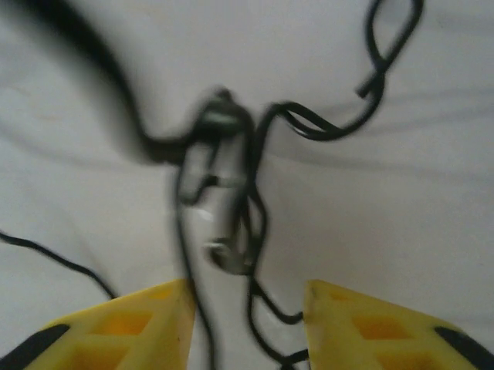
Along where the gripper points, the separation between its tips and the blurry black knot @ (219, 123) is 1.0 in.
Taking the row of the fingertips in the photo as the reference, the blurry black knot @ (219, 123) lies above it.
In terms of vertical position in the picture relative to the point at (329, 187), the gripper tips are further down.
